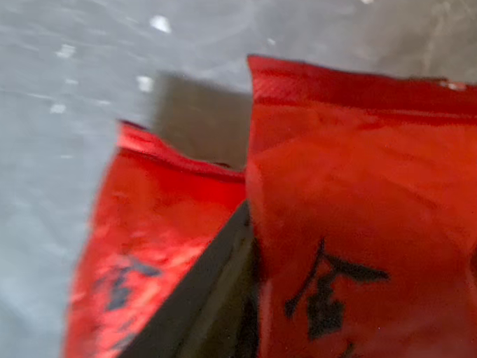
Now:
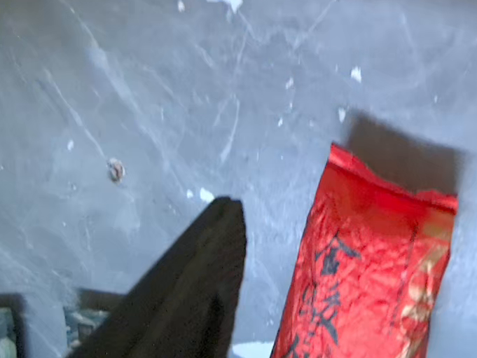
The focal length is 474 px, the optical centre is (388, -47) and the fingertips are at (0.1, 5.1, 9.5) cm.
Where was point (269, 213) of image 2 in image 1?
[53, 236]
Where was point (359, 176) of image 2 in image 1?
[165, 161]
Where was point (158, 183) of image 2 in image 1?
out of view
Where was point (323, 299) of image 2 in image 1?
[109, 346]
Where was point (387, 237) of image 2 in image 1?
[202, 239]
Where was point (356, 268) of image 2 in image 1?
[158, 292]
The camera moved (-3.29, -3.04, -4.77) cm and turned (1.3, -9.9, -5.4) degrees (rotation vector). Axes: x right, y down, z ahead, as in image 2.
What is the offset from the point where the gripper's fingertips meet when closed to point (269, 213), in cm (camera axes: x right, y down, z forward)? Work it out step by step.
In image 1: (53, 236)
Lens distortion: small
Corrected for the turn = (53, 236) rotated by (-1.3, 9.9, 5.4) degrees = (138, 195)
Disparity in x = 138 − 269 = -131 px
Pixels from centre = 138 − 388 = -250 px
Depth = (focal length × move right − pixels from centre × move ahead) / disparity = (474 × (-3.29) − (-250) × (-4.77)) / (-131) = (-1559.46 − 1192.5) / (-131) = -2751.96 / (-131) = 21.0 cm
Right of the camera ≈ -5.3 cm
Down from the camera ≈ 10.8 cm
From the fingertips = (right, down, depth) − fingertips = (-5.3, 10.8, 21.0) − (0.1, 5.1, 9.5) = (-5.4, 5.7, 11.5) cm
Would closing now pinch that exact spot? no
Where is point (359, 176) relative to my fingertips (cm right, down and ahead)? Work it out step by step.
In image 1: (165, 161)
Lens distortion: small
Corrected for the turn = (165, 161) rotated by (-1.3, 9.9, 5.4) degrees = (239, 143)
Disparity in x = 239 − 359 = -120 px
Pixels from centre = 239 − 388 = -149 px
Depth = (focal length × move right − pixels from centre × move ahead) / disparity = (474 × (-3.29) − (-149) × (-4.77)) / (-120) = (-1559.46 − 710.73) / (-120) = -2270.19 / (-120) = 18.9 cm
Right of the camera ≈ -1.2 cm
Down from the camera ≈ 8.3 cm
From the fingertips = (right, down, depth) − fingertips = (-1.2, 8.3, 18.9) − (0.1, 5.1, 9.5) = (-1.3, 3.2, 9.4) cm
Would closing now pinch that exact spot? no
